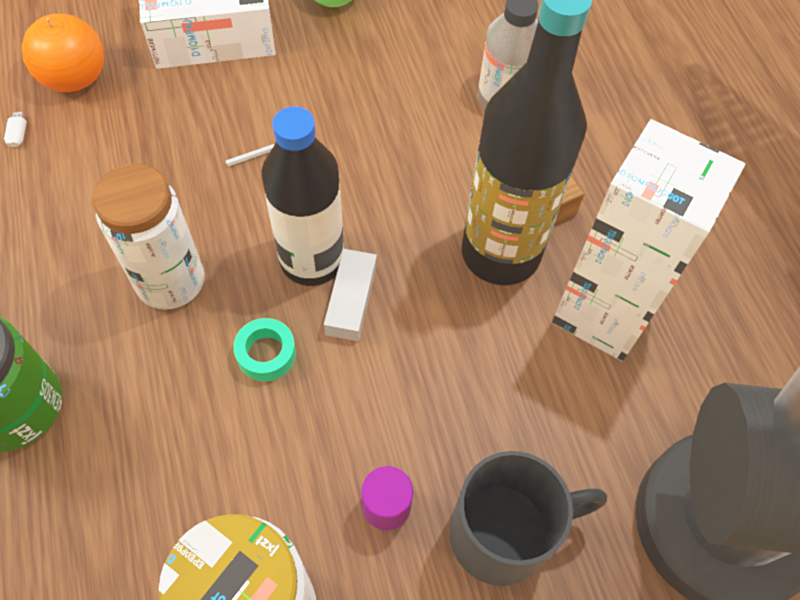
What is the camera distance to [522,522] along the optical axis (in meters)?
0.654

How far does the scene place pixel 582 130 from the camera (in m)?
0.598

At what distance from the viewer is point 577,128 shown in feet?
1.935

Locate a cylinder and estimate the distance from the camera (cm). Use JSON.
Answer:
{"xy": [387, 497], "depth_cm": 61.8}

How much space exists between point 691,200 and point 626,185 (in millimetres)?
43

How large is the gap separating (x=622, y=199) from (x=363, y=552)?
331 millimetres

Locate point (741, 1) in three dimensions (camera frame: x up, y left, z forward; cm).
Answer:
(33.8, -38.7, 93.4)

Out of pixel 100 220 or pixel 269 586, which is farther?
pixel 100 220

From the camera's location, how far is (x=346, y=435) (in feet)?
2.255

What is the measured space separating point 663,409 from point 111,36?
67.9cm

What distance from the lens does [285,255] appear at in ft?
2.348

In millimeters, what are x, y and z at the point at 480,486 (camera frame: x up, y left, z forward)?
(-148, -64, 653)

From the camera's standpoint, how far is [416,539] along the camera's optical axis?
64.9 cm

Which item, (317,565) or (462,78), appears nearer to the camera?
(317,565)

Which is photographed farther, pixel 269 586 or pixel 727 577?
pixel 727 577

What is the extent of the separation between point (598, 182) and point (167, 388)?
45.1 centimetres

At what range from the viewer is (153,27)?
0.817 meters

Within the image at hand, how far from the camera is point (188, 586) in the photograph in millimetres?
491
